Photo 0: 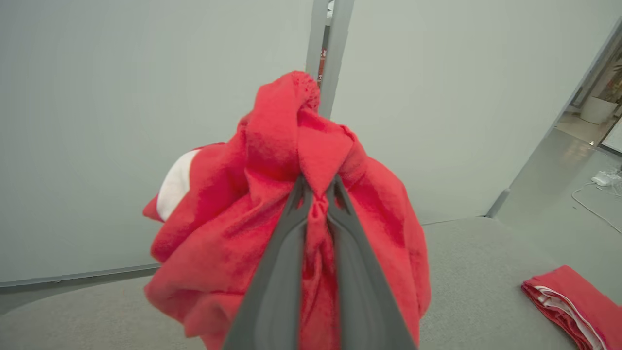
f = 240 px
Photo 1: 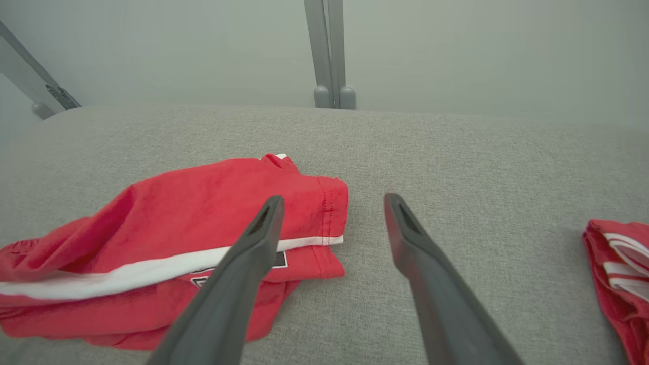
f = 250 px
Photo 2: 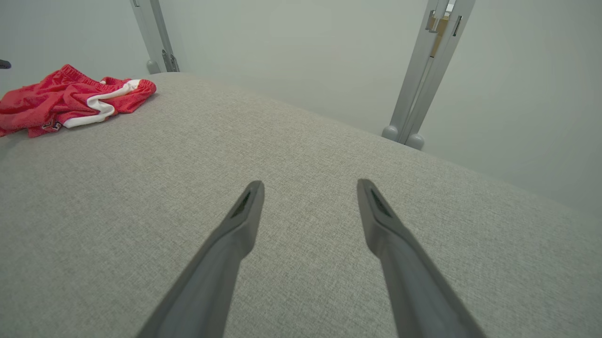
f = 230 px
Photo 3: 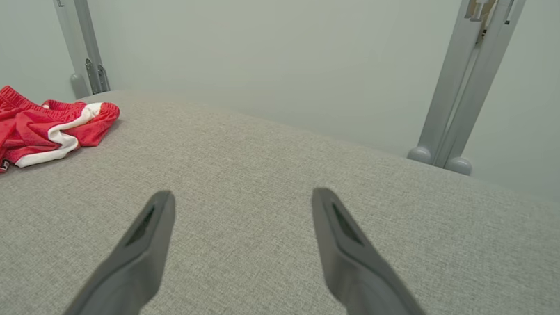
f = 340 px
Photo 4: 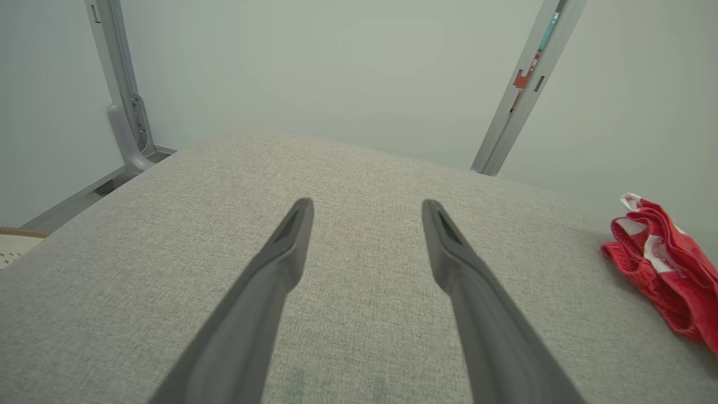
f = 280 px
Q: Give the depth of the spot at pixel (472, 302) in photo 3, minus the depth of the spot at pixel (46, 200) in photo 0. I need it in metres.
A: -0.26 meters.
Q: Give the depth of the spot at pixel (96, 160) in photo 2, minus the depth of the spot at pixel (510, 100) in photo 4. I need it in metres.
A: -0.37 meters.
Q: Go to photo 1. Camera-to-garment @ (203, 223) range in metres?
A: Approx. 0.17 meters.
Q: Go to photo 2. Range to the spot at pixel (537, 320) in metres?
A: Approx. 0.16 meters.
